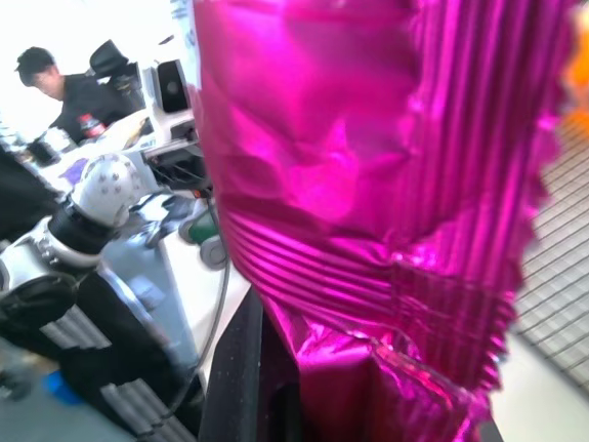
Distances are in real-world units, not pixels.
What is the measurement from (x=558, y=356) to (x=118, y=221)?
36.9cm

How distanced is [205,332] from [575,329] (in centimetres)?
39.1

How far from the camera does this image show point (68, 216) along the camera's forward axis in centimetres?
36.0

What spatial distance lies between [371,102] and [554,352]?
0.298 metres

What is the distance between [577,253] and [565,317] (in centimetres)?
6.1

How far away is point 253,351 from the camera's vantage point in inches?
2.52

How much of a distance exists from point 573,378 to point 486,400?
257mm

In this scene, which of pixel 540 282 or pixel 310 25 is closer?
pixel 310 25

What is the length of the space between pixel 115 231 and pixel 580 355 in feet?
1.263

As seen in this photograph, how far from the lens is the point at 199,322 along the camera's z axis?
0.549 metres

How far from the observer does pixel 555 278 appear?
0.312 m

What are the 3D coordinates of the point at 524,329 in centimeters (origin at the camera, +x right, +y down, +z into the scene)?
(17.0, 8.0, 29.5)

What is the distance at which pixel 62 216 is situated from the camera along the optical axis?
0.361 meters

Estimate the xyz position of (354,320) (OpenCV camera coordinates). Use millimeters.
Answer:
(9, 15, 62)

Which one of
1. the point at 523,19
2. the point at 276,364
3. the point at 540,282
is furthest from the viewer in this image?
the point at 540,282

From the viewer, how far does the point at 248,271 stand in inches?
2.67

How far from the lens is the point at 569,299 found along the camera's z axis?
295mm

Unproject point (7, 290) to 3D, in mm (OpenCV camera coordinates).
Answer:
(-255, 62, 349)

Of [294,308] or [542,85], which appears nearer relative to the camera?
[542,85]

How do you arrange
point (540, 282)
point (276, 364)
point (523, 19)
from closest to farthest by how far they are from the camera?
point (523, 19), point (276, 364), point (540, 282)

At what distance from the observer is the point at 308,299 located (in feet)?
0.209

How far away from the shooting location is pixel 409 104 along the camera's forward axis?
50mm

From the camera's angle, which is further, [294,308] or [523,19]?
[294,308]
